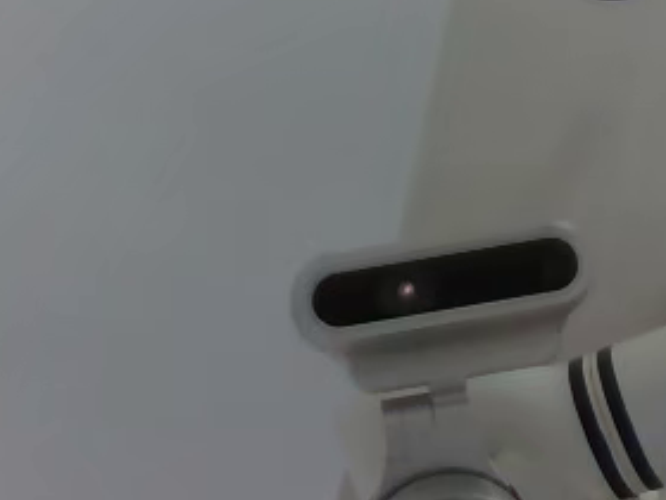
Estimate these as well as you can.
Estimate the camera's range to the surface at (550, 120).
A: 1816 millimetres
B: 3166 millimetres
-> A
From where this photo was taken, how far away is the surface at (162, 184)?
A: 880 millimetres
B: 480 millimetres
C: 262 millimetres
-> A
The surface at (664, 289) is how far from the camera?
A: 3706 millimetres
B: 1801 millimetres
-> B
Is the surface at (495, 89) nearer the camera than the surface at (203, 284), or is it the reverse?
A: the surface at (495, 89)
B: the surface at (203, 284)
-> B
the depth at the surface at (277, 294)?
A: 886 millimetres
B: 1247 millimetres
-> A
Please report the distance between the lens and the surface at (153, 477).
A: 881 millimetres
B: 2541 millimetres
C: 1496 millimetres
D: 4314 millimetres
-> A
